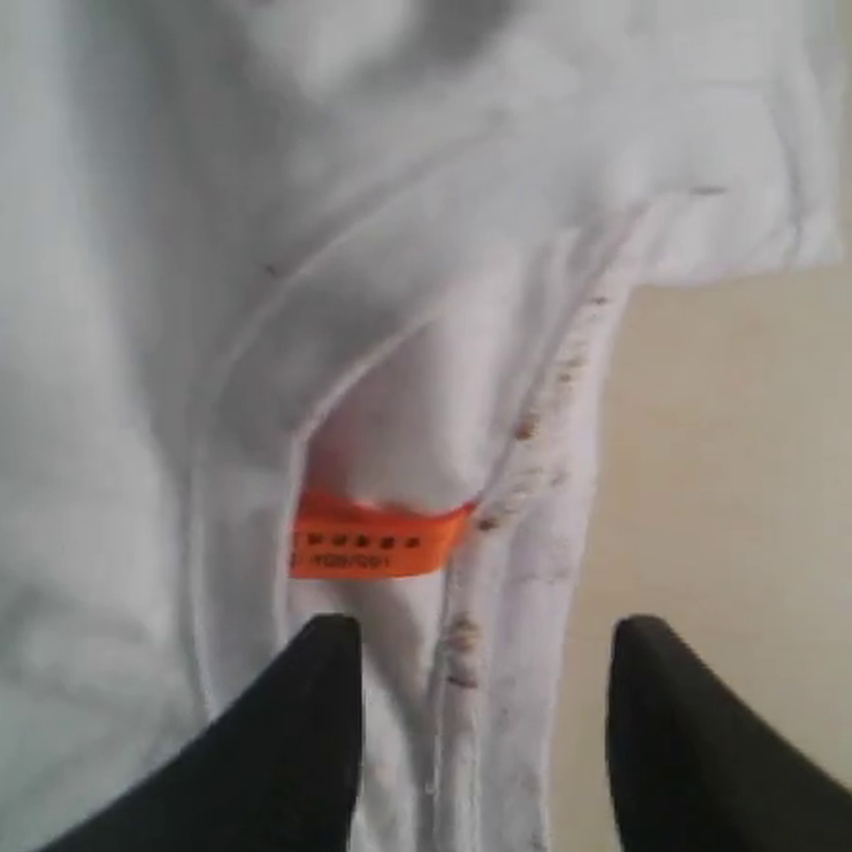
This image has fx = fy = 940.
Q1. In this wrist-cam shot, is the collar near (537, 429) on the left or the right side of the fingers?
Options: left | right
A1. right

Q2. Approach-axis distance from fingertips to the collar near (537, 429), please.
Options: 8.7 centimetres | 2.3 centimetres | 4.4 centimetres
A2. 8.7 centimetres

